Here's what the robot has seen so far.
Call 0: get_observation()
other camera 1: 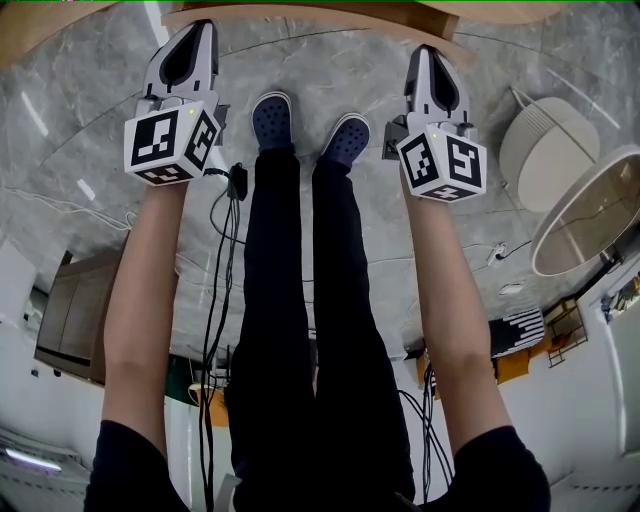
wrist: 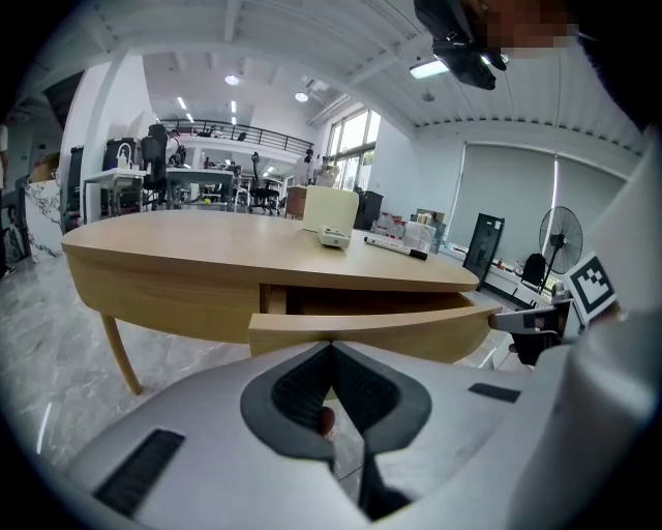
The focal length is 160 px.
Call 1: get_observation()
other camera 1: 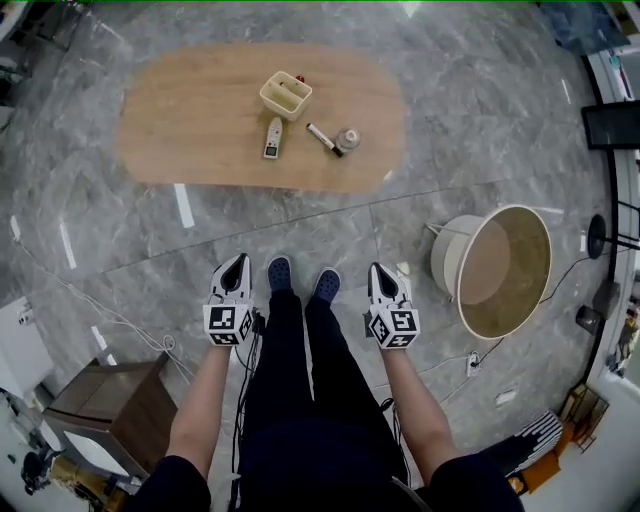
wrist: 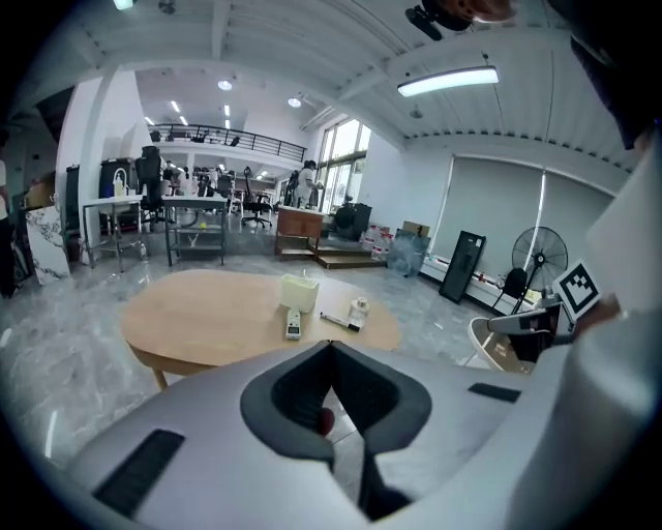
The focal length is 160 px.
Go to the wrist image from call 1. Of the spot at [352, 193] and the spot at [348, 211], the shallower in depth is the spot at [348, 211].
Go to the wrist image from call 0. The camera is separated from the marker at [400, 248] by 32cm.
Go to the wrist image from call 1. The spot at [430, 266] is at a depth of 278cm.
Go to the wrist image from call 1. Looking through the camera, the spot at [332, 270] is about 230cm away.
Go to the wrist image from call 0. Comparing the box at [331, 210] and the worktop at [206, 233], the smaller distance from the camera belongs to the worktop.
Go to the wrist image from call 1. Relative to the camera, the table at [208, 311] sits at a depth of 42cm.
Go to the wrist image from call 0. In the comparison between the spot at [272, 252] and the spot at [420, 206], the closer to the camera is the spot at [272, 252].
